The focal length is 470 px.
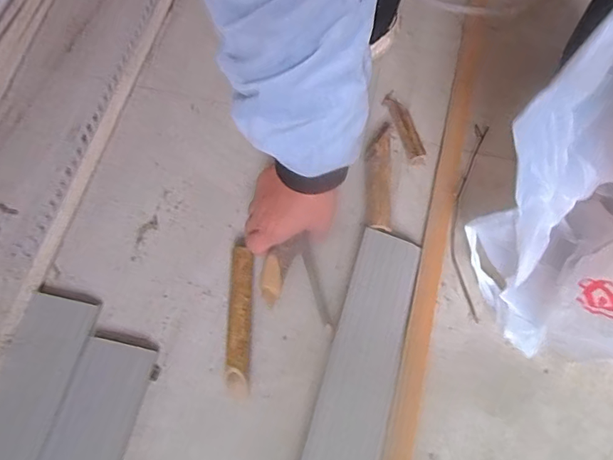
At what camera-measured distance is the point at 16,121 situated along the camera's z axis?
0.628 metres

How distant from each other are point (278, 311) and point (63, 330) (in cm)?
23.1

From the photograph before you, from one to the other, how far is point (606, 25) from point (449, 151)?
32.5 cm

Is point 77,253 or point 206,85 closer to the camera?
point 77,253

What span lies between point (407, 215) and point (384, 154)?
0.080m

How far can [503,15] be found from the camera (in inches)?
27.86

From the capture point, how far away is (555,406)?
1.618 ft

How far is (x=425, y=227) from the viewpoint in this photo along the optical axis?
56.2 cm

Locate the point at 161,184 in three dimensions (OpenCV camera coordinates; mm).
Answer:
(-180, -56, 593)

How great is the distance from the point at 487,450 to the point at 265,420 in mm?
227

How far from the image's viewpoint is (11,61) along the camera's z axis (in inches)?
26.20

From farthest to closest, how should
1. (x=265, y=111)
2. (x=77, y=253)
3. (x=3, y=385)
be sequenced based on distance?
(x=77, y=253)
(x=3, y=385)
(x=265, y=111)

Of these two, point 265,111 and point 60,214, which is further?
point 60,214

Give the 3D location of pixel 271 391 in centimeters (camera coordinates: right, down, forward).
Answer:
(-3.6, 16.9, 49.6)

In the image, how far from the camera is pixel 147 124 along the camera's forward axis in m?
0.631

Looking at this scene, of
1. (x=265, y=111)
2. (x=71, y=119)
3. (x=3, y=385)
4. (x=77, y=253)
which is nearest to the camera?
(x=265, y=111)

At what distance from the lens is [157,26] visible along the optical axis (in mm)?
692

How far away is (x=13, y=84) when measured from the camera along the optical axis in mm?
648

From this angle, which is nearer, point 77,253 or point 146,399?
point 146,399

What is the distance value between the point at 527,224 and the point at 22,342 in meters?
0.519

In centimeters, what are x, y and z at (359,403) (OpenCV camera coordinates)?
(5.5, 17.7, 48.0)

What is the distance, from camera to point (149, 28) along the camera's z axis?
68.9 centimetres

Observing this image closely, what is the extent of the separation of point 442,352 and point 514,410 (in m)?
0.092
